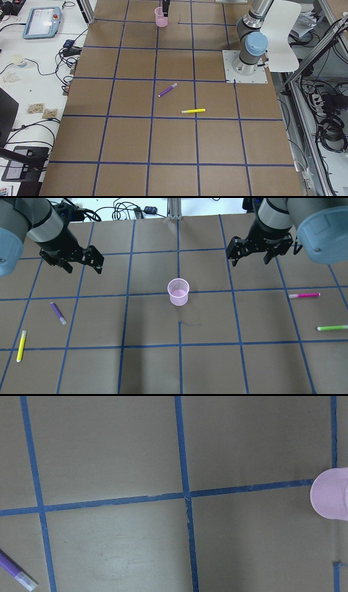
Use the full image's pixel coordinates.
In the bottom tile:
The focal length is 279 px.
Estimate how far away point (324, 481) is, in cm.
42.1
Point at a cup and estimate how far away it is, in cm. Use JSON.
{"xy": [336, 493], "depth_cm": 38.3}
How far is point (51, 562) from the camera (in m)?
0.47
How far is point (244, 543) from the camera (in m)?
0.47
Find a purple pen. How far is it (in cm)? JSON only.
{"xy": [5, 561], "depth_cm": 46.0}
